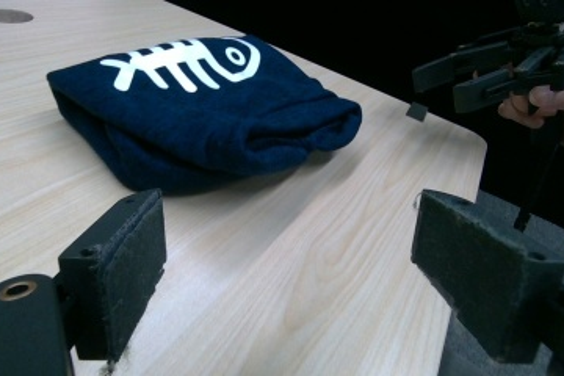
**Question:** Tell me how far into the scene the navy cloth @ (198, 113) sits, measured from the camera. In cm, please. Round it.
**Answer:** Around 21 centimeters.

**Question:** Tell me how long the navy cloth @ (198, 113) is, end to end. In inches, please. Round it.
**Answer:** That's around 8 inches.

